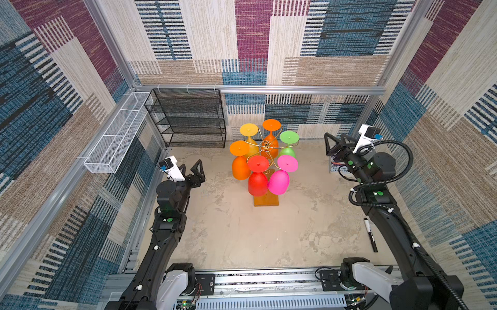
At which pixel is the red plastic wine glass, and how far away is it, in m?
(257, 183), 0.758 m
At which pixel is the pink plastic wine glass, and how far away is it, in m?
(278, 185), 0.784 m
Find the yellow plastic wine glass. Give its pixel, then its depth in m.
(249, 130), 0.806 m
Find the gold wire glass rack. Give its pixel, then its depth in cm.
(267, 200), 96.1 cm
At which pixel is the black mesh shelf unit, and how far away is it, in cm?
(183, 118), 112.6 cm
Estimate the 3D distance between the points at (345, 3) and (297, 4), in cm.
18.1
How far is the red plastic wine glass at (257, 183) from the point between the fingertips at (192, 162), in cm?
26.7
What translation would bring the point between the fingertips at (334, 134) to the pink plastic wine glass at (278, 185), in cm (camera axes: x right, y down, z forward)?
-18.6, 19.1, 8.3
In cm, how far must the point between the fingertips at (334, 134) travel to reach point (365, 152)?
12.8
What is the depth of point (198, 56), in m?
0.858
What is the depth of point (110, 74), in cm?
80.9
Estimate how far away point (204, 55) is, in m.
0.857
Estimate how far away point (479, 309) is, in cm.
59.1
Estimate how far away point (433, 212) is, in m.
0.720
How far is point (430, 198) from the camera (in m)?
0.733
